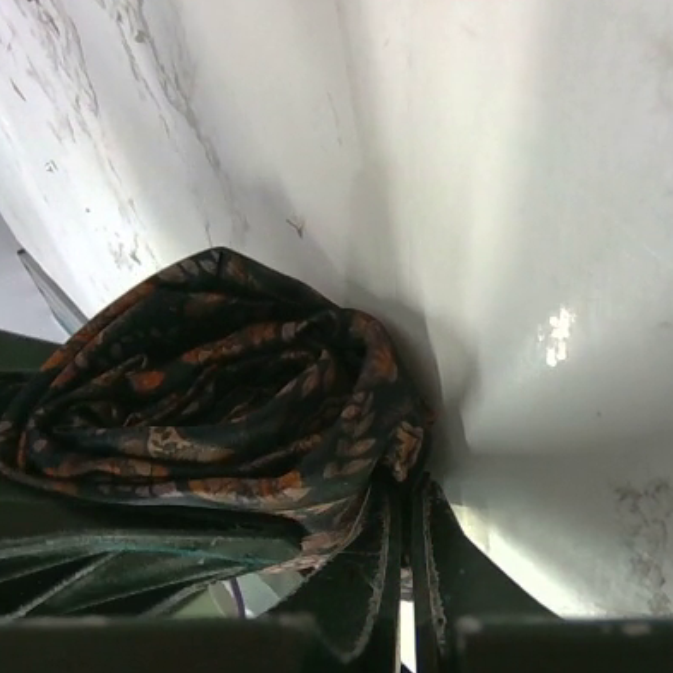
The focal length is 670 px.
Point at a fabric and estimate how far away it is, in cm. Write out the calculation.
Location: (223, 389)
Edge pixels: (63, 347), (418, 458)
Apparent size = √((418 - 63)² + (458 - 347)²) = 372 px
Physical size ≈ 7.4 cm
Depth = focal length · physical size / apparent size = 670 · 7.4 / 372 = 13.3 cm
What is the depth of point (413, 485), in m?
0.134
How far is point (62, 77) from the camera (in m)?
0.209
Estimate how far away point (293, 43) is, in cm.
10.3
